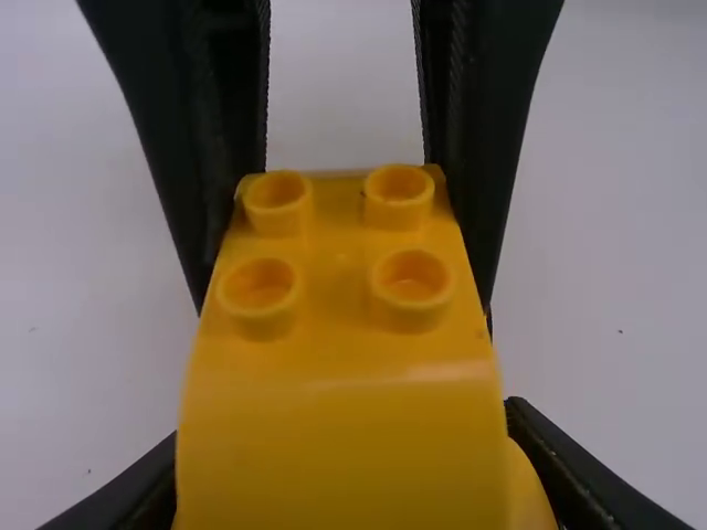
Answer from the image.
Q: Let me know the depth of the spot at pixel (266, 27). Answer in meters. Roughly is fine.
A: That's 0.10 m.
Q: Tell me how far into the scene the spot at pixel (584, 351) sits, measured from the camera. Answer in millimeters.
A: 115 mm, roughly.
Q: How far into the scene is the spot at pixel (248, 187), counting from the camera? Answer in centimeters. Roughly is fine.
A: It's 7 cm away.
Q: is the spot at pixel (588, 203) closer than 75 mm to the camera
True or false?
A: False
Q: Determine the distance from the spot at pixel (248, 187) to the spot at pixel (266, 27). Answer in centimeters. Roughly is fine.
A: About 5 cm apart.
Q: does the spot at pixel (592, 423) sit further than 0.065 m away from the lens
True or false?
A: True
